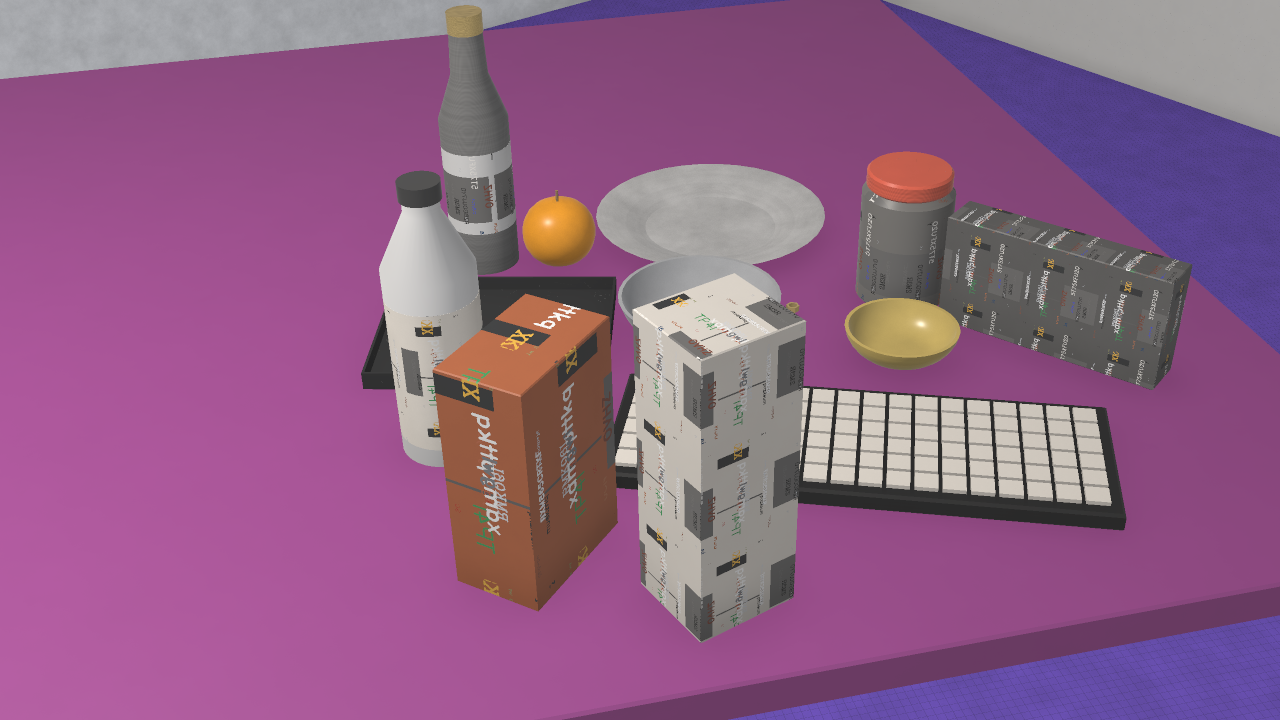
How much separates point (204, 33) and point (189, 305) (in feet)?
9.408

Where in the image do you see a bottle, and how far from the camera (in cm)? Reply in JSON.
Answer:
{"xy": [477, 148], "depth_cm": 121.9}

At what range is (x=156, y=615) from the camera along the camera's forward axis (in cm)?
92.0

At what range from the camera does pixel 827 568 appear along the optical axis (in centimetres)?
94.4

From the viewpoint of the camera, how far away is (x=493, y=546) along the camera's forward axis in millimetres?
905

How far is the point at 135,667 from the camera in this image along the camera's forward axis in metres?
0.882

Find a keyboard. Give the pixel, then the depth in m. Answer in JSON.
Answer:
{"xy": [942, 456], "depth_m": 1.016}

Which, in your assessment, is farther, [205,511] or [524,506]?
[205,511]

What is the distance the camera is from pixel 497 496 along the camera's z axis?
2.883 feet

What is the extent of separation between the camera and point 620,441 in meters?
1.039

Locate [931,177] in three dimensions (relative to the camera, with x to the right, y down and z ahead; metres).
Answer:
(0.234, -0.146, 1.157)

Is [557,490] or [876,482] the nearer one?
[557,490]

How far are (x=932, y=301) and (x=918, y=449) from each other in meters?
0.218

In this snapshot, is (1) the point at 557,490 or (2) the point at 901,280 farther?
(2) the point at 901,280

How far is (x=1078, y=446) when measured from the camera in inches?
40.24

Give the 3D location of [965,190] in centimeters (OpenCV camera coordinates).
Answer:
(31.7, -16.5, 140.4)

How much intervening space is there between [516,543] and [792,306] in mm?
421

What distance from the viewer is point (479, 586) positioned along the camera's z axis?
3.058 ft

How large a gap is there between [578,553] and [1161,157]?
117.48 inches
